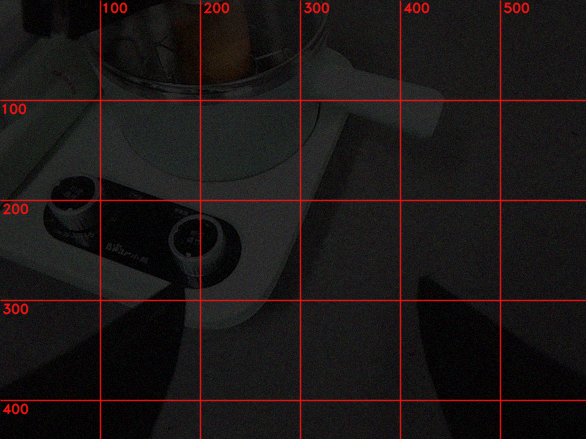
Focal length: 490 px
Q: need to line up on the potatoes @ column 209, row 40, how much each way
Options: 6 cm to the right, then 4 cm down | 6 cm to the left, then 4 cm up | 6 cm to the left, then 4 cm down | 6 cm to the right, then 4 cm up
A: 6 cm to the left, then 4 cm up
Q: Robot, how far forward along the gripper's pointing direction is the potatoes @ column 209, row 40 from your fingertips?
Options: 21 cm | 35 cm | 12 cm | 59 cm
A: 21 cm
